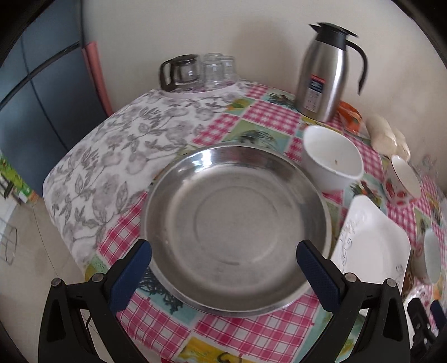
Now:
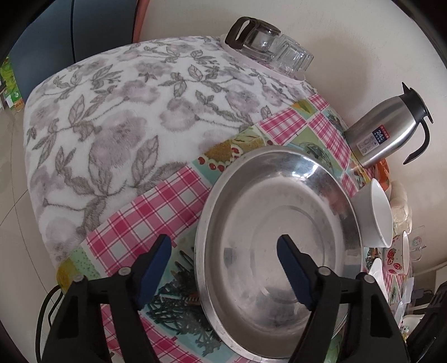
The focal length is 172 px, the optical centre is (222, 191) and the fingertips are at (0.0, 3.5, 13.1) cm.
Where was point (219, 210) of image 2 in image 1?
[155, 213]
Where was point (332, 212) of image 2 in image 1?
[275, 176]
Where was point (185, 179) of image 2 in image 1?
[145, 198]
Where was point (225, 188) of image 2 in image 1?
[153, 199]
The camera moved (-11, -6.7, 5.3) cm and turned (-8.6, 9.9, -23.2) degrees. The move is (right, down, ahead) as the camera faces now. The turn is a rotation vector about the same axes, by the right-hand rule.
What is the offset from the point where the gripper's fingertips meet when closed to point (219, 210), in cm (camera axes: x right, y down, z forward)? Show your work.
Match in image 1: (155, 213)
Lens distortion: small
Without the rotation = (155, 213) rotated by (8.6, -9.9, 23.2) degrees = (120, 151)
Shift in x = 120 − 219 = -99 px
Pixels from centre = 120 − 222 = -102 px
Depth = (focal length × move right − pixels from centre × move ahead) ÷ shift = (172 × (-11) − (-102) × 5.3) ÷ (-99) = (-1892 − (-540.6)) ÷ (-99) = -1351.4 ÷ (-99) = 13.7 cm
Right of the camera = (x − centre x) × depth ÷ focal length = (219 − 222) × 13.7 ÷ 172 = -0.2 cm
Down from the camera = (y − centre y) × depth ÷ focal length = (210 − 191) × 13.7 ÷ 172 = 1.5 cm
From the fingertips = (right, down, depth) − fingertips = (-0.2, 1.5, 13.7) − (0.0, 3.5, 13.1) = (-0.2, -2.0, 0.6) cm
Would closing now pinch that exact spot? maybe
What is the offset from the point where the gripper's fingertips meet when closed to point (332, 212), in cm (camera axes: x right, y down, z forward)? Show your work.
Match in image 1: (275, 176)
Lens distortion: too large to triangulate
Depth by eye ≈ 21.0 cm
Right of the camera ≈ 15.9 cm
Down from the camera ≈ 3.0 cm
From the fingertips = (right, down, depth) − fingertips = (15.9, 3.0, 21.0) − (0.0, 3.5, 13.1) = (15.9, -0.5, 7.9) cm
Would closing now pinch that exact spot? no
